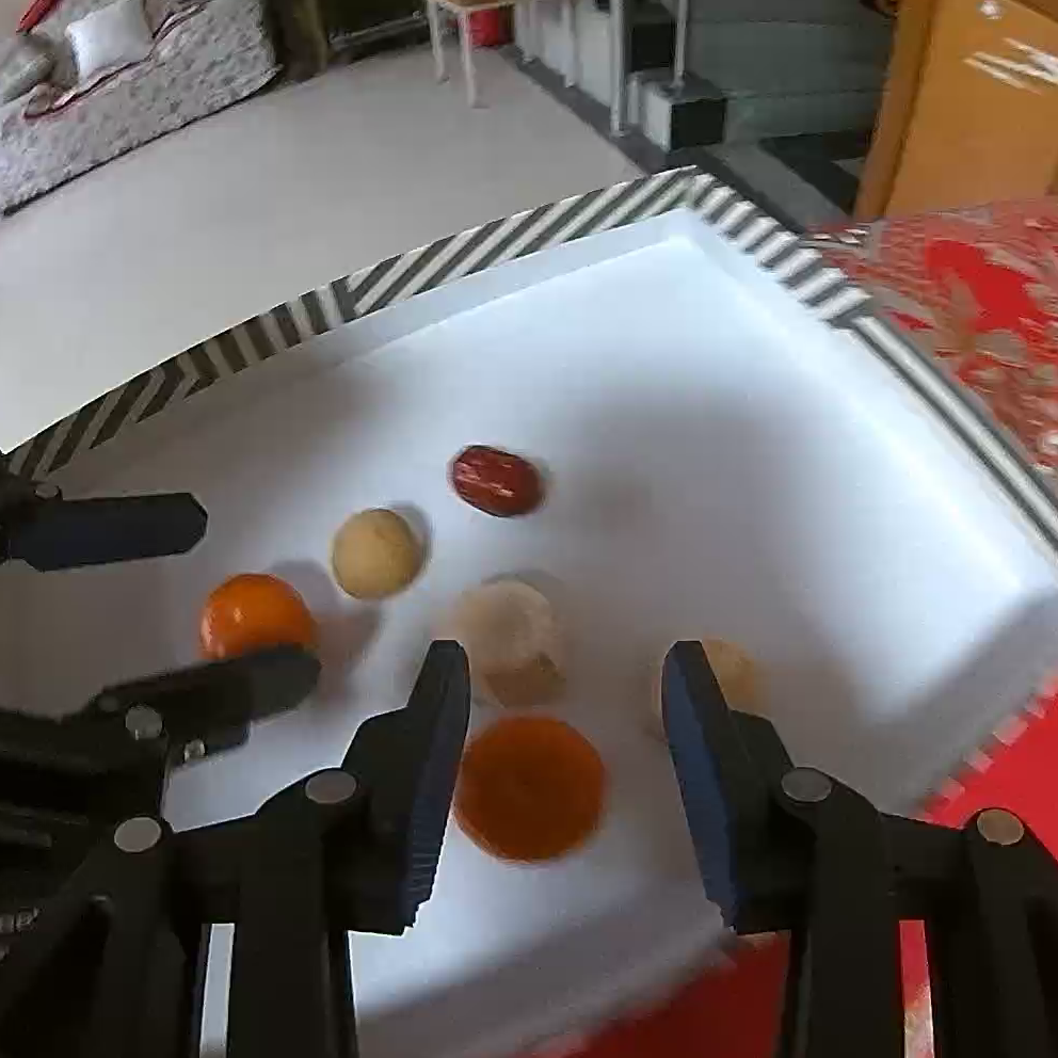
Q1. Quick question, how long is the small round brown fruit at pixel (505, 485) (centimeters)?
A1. 2.8

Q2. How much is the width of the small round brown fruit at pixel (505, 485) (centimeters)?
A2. 1.9

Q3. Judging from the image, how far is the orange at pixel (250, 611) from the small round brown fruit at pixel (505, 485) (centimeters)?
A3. 7.8

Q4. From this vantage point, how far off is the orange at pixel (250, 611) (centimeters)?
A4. 15.2

